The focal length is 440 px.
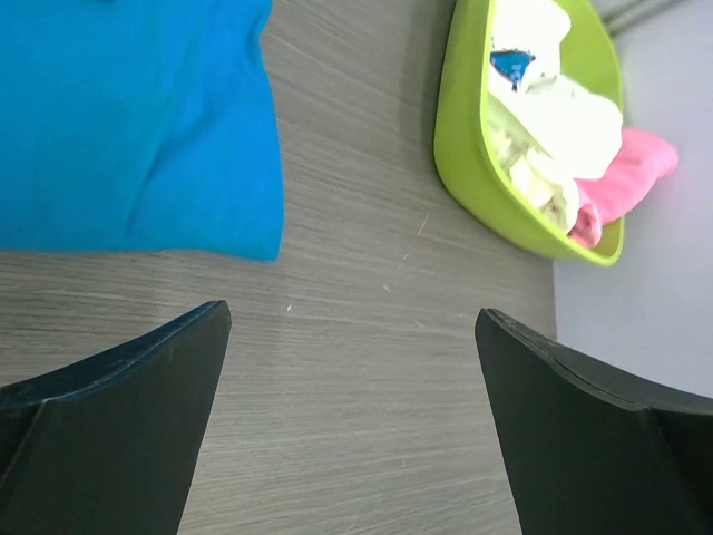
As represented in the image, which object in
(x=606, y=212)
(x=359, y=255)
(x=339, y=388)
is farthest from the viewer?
(x=606, y=212)

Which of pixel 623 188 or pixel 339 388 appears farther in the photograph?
pixel 623 188

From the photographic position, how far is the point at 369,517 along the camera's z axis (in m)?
0.325

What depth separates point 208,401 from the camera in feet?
0.436

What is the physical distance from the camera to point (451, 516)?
1.239 ft

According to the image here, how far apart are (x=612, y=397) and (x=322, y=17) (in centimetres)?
39.3

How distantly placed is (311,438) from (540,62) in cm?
50.7

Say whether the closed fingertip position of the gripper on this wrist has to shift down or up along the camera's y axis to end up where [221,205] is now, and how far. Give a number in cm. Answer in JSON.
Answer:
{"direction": "up", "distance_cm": 5.5}

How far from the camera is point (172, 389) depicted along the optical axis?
0.107 m

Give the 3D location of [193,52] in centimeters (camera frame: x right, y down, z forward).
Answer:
(-10.5, -13.6, 27.4)

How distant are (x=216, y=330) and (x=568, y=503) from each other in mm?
106

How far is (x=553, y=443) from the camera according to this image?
92mm

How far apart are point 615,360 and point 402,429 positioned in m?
0.312

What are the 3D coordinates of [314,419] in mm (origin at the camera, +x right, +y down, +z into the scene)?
(-31, 109, 311)

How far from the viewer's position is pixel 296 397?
305 millimetres

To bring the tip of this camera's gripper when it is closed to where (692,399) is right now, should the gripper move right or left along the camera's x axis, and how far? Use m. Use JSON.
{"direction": "right", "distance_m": 0.061}

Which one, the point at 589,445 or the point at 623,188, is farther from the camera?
the point at 623,188

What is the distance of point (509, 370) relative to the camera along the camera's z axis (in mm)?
119

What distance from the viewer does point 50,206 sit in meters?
0.206

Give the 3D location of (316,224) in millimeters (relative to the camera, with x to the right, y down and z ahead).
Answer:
(-32, -33, 339)

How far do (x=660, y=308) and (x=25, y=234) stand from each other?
0.583 metres

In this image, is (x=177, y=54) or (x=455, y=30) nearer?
(x=177, y=54)

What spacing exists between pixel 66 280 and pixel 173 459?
0.171 m

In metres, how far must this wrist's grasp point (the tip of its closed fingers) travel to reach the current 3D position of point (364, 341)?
0.204

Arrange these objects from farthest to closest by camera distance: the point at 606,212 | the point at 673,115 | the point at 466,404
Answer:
1. the point at 673,115
2. the point at 606,212
3. the point at 466,404

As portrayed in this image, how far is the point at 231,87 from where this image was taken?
284mm

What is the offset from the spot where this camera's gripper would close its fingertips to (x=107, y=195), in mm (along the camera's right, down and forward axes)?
(-125, -54, 71)
